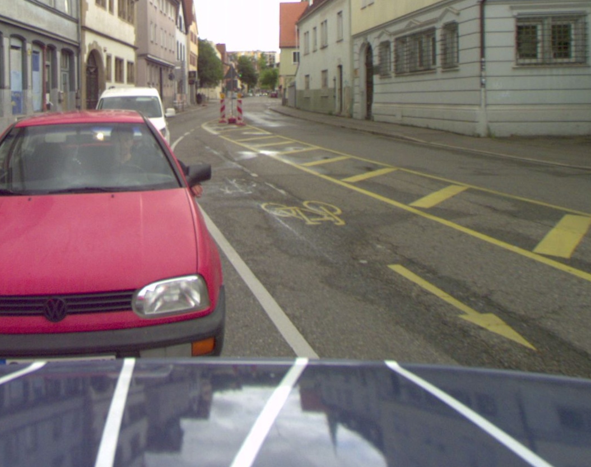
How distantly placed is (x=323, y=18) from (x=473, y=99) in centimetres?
1862

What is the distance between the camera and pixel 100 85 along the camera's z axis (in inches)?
971

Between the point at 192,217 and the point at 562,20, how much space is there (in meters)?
17.4

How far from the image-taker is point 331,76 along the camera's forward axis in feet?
107

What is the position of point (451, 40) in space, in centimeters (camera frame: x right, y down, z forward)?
(511, -656, 1881)

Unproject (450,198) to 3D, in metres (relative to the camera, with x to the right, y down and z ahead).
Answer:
(2.18, -0.61, 8.99)

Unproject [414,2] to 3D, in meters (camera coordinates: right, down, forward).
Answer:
(4.50, -8.85, 20.65)

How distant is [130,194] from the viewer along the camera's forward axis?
4047mm

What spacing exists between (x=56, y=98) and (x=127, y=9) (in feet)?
41.9

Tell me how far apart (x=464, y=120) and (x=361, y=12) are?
1082cm

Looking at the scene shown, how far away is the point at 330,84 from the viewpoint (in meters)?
33.3

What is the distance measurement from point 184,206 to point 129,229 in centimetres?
57

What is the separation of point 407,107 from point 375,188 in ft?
46.0

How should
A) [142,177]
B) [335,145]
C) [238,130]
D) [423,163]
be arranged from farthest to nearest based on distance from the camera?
[238,130] → [335,145] → [423,163] → [142,177]

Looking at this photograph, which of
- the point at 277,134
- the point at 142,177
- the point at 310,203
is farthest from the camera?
the point at 277,134

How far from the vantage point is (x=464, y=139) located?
18.2m

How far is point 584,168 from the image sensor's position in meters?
13.1

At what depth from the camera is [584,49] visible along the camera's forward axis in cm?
1782

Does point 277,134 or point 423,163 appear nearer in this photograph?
point 423,163

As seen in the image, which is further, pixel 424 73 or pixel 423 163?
pixel 424 73

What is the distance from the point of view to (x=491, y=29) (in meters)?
17.2

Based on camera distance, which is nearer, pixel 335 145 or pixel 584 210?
pixel 584 210

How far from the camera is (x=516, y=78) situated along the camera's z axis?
17.7 metres
